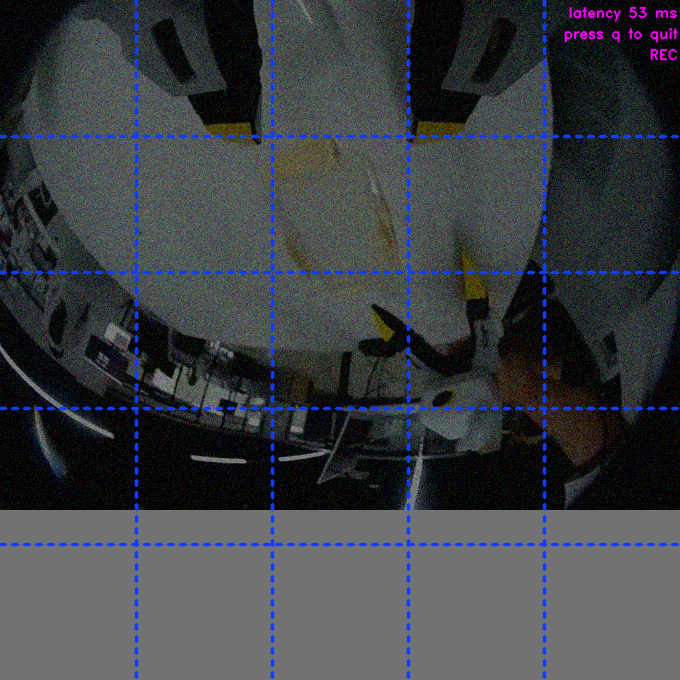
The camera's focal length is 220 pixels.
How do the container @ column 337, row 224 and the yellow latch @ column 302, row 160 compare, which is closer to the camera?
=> yellow latch
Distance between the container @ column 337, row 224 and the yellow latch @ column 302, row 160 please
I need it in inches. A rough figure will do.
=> 3
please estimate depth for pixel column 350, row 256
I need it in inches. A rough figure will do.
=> 11
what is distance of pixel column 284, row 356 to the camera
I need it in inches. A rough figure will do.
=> 137
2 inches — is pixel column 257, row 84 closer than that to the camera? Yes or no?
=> No.
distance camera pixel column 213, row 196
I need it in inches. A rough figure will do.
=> 9
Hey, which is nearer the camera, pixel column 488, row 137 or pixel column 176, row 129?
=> pixel column 488, row 137
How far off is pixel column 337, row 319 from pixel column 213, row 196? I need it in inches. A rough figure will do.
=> 12
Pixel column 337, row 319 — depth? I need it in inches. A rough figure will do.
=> 16
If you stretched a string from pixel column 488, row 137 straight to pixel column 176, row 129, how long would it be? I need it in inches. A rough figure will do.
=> 12
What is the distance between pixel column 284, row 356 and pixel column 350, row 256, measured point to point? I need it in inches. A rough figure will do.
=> 150
